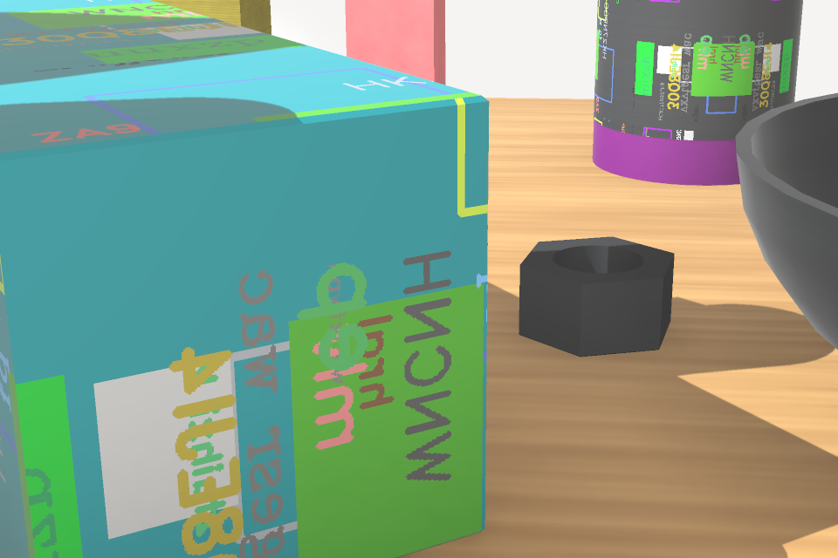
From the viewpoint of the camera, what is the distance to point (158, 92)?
19.3 centimetres

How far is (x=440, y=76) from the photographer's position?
230.2 centimetres

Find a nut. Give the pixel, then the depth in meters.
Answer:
(595, 299), 0.281 meters

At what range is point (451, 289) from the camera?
0.641 feet

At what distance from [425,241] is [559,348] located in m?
0.105

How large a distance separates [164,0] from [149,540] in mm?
2903

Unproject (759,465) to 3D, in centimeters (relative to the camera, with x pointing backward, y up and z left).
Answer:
(-23.5, -3.4, -6.2)

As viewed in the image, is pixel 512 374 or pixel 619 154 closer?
pixel 512 374

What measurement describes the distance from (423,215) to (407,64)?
203.3 centimetres

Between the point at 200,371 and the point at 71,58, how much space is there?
7.6 cm

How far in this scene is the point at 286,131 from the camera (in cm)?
17.4

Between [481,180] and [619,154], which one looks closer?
[481,180]

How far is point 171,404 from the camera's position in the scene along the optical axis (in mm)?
177

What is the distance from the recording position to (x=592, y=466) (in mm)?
235

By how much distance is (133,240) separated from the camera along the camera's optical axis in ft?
0.549

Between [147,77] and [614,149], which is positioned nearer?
[147,77]

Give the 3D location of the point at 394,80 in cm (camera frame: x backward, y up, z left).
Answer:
(-20.2, 3.1, 0.4)

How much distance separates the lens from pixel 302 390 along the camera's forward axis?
0.613 ft
